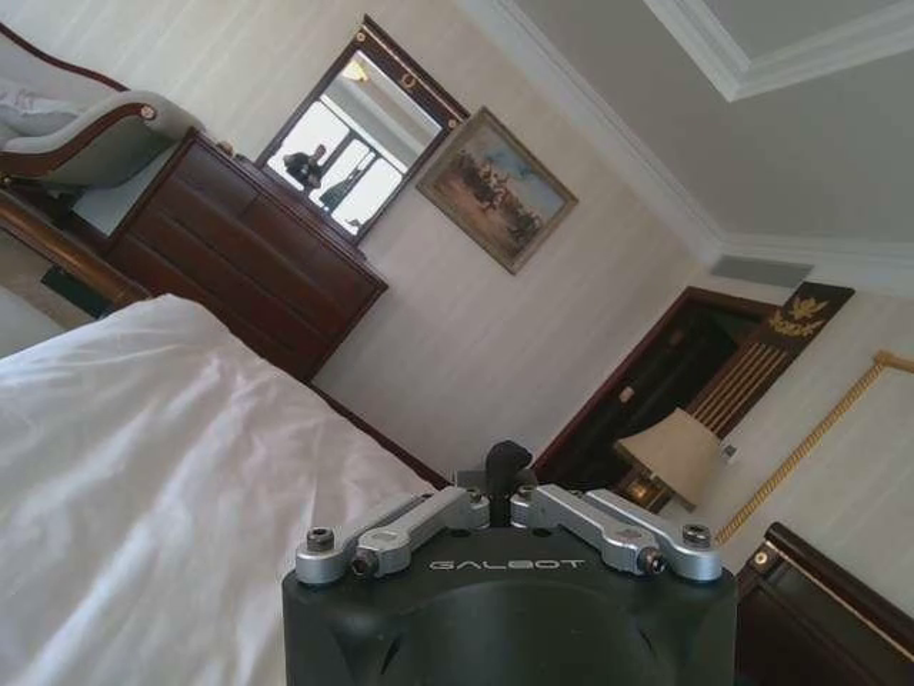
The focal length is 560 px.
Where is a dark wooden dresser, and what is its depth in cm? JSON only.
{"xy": [236, 250], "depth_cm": 262.7}
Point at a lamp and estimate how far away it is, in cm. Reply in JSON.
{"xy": [684, 455], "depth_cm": 234.1}
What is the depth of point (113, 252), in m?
2.518
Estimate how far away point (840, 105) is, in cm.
203.7
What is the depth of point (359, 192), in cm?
307.5
